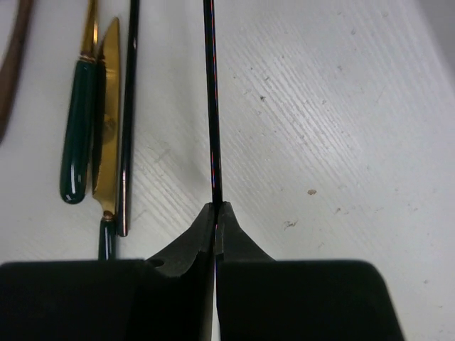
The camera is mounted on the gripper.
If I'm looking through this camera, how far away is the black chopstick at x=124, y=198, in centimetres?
17.3 cm

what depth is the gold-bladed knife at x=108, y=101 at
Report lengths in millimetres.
156 mm

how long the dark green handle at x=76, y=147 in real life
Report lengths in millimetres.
81 mm

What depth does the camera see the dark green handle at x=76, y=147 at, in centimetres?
15.7 cm

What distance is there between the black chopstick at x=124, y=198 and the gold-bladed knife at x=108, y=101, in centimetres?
5.8 cm

